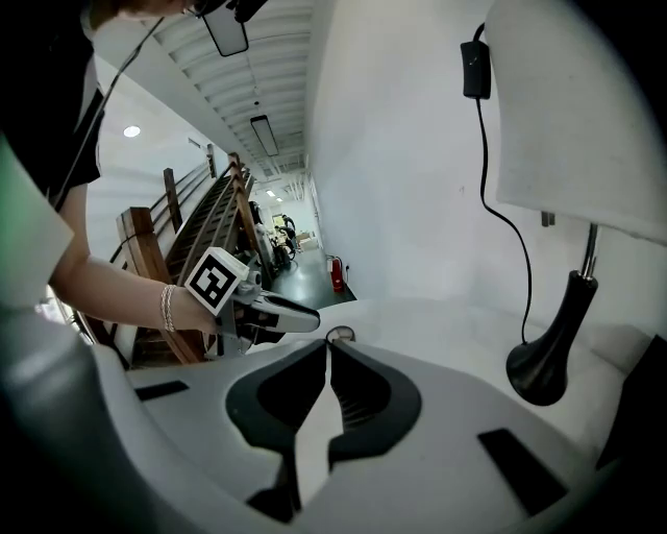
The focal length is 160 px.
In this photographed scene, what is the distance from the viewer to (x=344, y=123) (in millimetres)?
749

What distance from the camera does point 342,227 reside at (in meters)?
1.509

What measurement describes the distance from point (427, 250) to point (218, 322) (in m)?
0.527

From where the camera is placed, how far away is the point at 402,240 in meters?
0.558

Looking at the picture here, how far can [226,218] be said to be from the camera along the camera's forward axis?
174.2cm

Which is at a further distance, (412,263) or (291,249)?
(291,249)

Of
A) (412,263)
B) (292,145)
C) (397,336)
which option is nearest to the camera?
(397,336)

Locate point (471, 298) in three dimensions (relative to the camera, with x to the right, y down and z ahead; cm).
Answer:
(33.6, 8.4, 29.7)

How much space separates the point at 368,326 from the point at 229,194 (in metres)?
2.533

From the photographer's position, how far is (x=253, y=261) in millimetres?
2236

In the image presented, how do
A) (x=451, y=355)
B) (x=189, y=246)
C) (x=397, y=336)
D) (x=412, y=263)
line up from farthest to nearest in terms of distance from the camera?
(x=189, y=246), (x=412, y=263), (x=397, y=336), (x=451, y=355)

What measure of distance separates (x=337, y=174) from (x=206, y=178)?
4.031m

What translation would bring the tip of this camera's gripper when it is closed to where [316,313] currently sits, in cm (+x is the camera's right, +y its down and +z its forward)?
(-1.8, 2.6, 13.6)

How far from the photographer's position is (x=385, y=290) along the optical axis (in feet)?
2.707

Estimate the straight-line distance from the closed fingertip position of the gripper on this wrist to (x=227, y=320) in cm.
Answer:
14.6

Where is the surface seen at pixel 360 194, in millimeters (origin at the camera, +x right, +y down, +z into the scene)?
(165, -404, 858)

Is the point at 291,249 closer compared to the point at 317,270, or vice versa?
the point at 317,270

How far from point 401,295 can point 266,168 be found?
3829 millimetres

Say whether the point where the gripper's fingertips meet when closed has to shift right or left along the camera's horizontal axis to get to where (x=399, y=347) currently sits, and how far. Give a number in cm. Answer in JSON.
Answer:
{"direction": "right", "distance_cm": 11.2}

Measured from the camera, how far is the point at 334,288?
2.046m

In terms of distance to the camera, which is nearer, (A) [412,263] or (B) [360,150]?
(A) [412,263]

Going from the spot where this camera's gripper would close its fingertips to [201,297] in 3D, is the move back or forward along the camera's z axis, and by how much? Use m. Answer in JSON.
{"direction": "forward", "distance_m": 0.058}

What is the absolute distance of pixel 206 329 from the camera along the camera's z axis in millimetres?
178

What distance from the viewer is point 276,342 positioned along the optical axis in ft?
0.818

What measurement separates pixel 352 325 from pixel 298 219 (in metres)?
3.607

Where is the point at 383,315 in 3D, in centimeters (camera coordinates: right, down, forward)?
(10.3, 10.3, 29.6)

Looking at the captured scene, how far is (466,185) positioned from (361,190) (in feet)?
2.088
